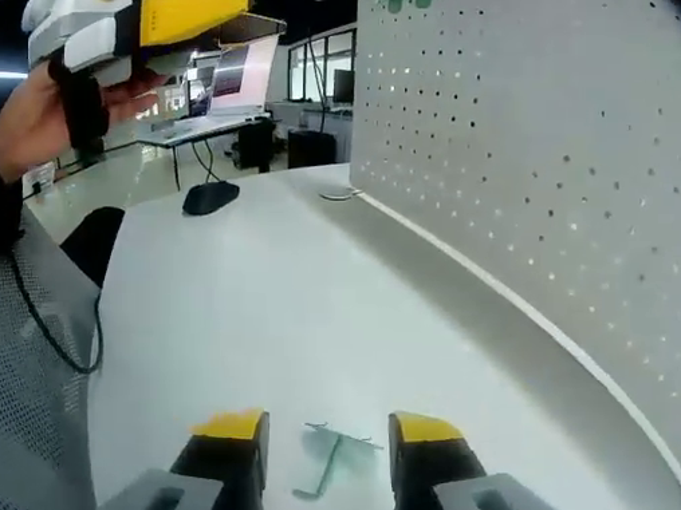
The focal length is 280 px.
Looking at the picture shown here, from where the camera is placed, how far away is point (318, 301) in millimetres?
238

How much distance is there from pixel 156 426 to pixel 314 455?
101 millimetres

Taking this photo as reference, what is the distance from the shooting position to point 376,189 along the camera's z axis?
0.413 metres

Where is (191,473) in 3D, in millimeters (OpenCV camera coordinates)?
(-42, 61, 54)

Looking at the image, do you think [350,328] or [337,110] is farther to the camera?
[337,110]

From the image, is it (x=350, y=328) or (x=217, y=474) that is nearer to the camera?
(x=217, y=474)

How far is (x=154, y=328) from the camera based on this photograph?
0.194m

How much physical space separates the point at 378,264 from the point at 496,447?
0.677 feet

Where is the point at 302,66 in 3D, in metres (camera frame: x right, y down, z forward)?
(-0.692, -3.798, 4.716)

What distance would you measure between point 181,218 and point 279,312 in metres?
0.259

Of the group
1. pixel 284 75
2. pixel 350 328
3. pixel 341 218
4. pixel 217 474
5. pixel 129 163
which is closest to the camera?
pixel 217 474

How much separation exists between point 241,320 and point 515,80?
12.55 inches

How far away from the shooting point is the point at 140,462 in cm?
10.1

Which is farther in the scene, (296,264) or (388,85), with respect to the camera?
(388,85)

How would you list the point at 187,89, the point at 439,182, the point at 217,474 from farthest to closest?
the point at 187,89
the point at 439,182
the point at 217,474

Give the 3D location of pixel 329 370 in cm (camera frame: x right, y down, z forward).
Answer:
(-0.7, 7.7, 18.0)

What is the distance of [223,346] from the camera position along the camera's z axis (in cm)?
18.9

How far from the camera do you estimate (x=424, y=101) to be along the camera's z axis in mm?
285

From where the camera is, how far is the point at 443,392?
6.51 inches

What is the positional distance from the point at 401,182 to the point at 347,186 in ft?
0.495

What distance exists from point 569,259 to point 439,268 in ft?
0.461

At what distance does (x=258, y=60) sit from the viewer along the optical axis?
569 mm

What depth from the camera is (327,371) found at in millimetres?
179
